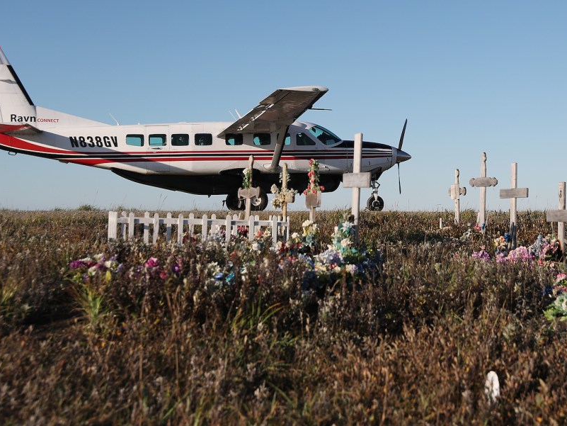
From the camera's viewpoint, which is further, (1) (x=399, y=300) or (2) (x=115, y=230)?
(2) (x=115, y=230)

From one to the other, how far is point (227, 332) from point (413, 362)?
1794mm

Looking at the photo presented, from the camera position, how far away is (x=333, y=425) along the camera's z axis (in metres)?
3.82

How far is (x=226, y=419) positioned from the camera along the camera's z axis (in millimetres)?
4000

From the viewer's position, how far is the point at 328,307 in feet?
19.1

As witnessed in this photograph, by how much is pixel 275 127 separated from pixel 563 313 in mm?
15301

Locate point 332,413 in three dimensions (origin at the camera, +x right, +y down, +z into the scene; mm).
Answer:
(357, 1467, 4071)

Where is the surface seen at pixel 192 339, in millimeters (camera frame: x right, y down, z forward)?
(-825, 1147, 5034)

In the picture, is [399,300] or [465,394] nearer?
[465,394]

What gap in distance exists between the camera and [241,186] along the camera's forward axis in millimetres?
21205

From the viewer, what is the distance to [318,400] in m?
4.30

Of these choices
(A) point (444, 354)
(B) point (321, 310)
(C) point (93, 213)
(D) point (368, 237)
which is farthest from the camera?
(C) point (93, 213)

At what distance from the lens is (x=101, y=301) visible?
5.59 metres

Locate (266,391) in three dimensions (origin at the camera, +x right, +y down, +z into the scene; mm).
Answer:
(-137, 1438, 4471)

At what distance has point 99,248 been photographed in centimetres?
757

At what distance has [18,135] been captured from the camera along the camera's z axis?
70.1 feet

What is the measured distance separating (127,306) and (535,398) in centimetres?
374

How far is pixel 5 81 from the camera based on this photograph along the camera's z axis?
2298cm

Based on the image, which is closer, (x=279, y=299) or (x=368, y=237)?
(x=279, y=299)

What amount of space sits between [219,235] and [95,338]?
4.54 metres

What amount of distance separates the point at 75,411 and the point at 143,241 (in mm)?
5721

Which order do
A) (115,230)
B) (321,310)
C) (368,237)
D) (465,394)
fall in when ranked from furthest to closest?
(368,237) → (115,230) → (321,310) → (465,394)

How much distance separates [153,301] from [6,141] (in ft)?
61.4
